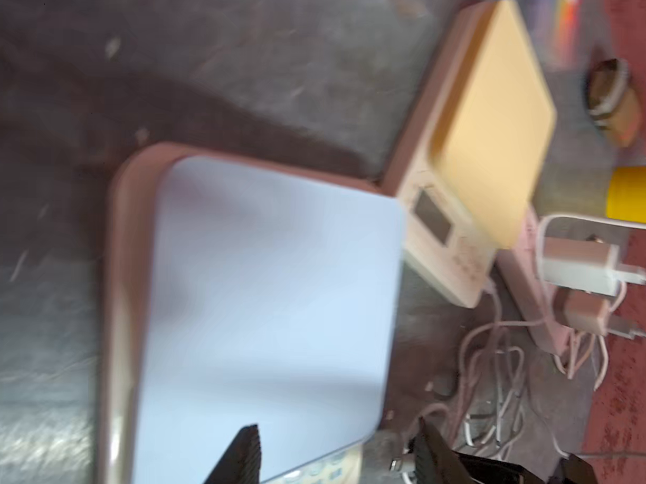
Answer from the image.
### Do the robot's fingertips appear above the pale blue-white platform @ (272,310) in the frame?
No.

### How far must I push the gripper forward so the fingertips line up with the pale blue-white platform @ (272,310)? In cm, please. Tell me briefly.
About 5.6 cm, forward only.

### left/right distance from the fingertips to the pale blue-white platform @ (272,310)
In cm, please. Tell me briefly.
2.7 cm to the left, roughly.

